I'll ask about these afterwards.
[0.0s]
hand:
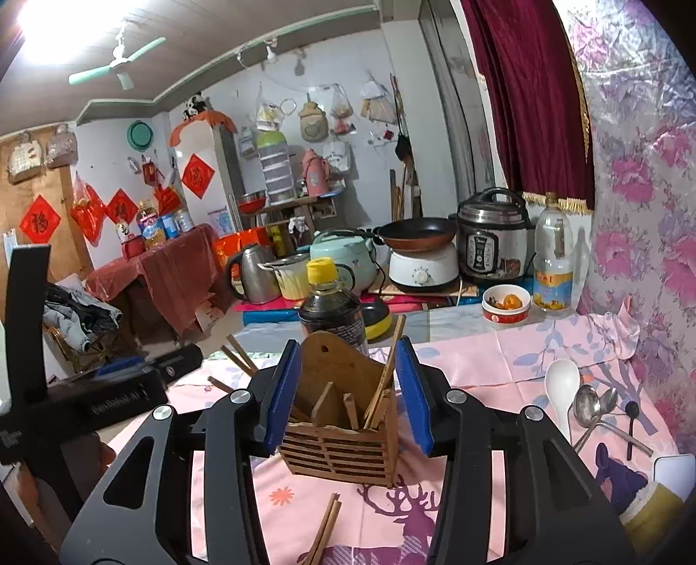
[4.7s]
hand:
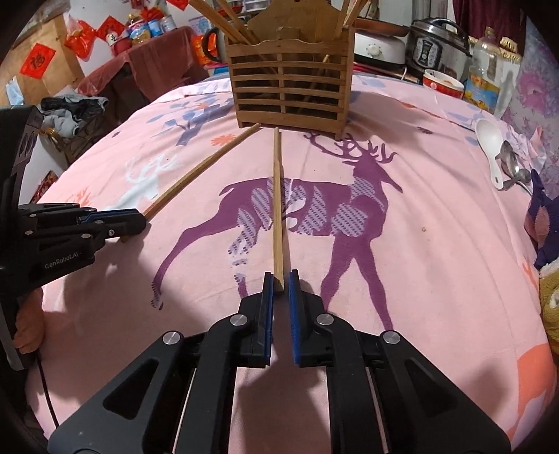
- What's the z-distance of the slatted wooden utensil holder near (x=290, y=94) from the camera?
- 22.0 centimetres.
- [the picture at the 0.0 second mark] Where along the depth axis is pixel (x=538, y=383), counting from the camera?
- 34.0 centimetres.
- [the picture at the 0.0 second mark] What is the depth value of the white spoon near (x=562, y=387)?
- 29.4 centimetres.
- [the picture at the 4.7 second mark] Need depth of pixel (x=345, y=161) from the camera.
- 20.0 centimetres.
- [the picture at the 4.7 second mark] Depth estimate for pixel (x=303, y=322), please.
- 8.1 centimetres.
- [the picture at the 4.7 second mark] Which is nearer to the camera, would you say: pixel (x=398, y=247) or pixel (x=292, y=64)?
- Pixel (x=398, y=247).
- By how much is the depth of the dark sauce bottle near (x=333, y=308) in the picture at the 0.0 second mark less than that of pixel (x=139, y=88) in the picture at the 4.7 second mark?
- 81.6 centimetres.
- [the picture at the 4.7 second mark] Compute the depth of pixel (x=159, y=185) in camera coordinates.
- 20.0 centimetres.
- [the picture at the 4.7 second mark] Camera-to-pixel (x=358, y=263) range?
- 13.0 centimetres.
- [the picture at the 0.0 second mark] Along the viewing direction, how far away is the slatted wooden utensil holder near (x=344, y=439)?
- 25.0 centimetres.
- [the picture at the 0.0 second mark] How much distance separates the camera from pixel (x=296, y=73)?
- 188.4 centimetres.
